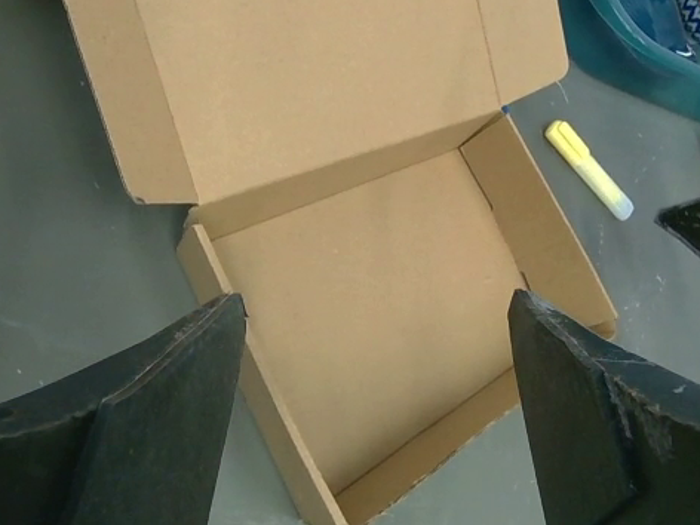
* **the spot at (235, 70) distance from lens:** 31.6 cm
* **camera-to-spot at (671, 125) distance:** 64.4 cm
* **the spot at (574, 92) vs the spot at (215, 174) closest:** the spot at (215, 174)
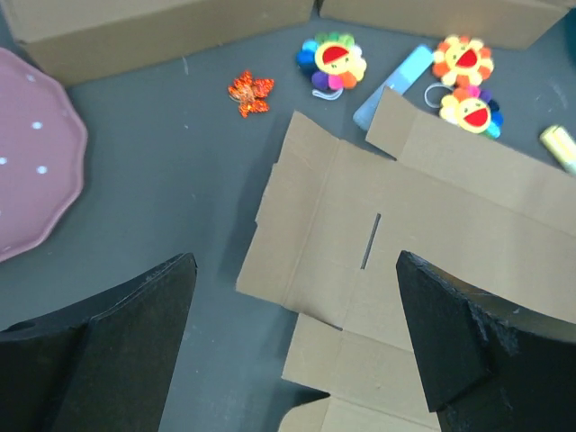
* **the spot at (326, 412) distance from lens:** 32.3 cm
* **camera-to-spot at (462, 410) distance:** 9.2 cm
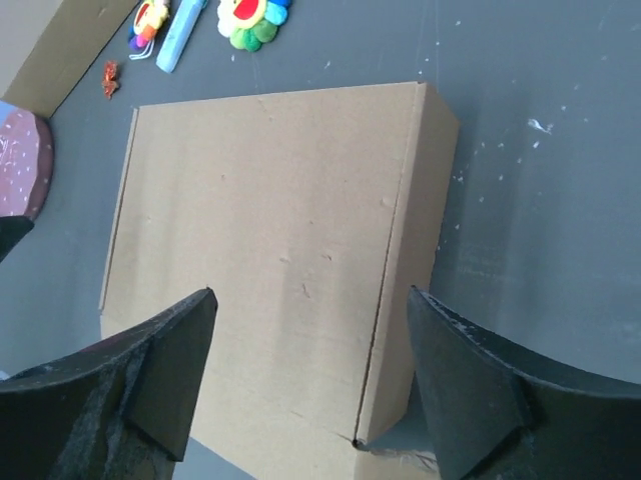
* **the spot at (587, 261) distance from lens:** 19.6 cm
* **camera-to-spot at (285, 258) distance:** 22.6 cm
